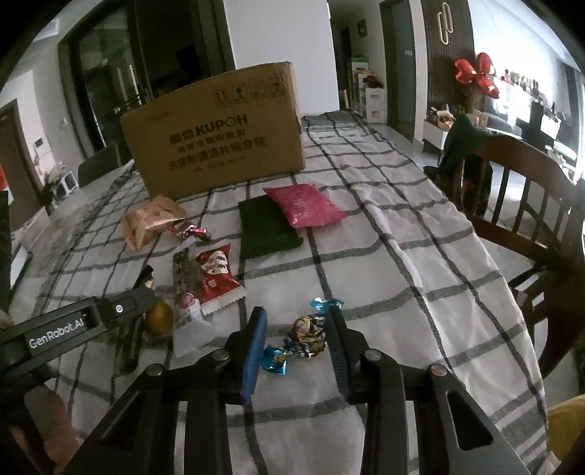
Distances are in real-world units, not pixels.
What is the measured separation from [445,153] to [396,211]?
264mm

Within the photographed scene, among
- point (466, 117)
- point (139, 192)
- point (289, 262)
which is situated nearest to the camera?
point (289, 262)

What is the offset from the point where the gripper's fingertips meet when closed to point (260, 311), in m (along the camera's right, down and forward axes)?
(-0.019, -0.006, -0.019)

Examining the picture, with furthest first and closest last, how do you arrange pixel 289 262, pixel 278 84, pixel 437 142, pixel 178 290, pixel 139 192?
1. pixel 437 142
2. pixel 139 192
3. pixel 278 84
4. pixel 289 262
5. pixel 178 290

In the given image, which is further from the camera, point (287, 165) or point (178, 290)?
point (287, 165)

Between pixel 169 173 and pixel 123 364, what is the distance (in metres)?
0.240

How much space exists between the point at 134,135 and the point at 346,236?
28.6 cm

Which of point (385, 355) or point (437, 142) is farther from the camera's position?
point (437, 142)

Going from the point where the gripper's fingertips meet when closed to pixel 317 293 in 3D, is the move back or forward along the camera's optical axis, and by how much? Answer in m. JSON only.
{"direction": "forward", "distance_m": 0.025}

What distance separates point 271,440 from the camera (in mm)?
88

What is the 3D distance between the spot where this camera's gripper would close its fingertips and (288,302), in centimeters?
2.4

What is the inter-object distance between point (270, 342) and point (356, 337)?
0.066m

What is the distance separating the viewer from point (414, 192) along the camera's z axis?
22.3cm

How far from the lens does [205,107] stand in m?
0.206

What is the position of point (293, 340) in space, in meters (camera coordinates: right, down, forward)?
(-0.001, 0.049, 0.119)

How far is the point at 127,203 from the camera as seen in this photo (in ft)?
1.093

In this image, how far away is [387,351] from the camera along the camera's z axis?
0.383 feet

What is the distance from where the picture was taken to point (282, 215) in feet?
0.669

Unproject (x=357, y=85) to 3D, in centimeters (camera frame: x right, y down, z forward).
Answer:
(98.5, -266.9, 280.5)

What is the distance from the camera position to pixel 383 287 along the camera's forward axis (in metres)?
0.147

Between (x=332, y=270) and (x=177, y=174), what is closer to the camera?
(x=332, y=270)

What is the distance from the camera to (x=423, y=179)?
23.7 centimetres

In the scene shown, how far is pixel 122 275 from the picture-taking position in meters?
0.194

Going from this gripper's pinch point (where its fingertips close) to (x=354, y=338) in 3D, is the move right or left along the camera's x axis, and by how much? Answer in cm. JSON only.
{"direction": "right", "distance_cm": 2.2}

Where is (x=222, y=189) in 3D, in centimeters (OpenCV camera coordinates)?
(-10.0, -8.5, 28.6)

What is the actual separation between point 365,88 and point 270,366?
3.785m

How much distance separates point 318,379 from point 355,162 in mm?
280
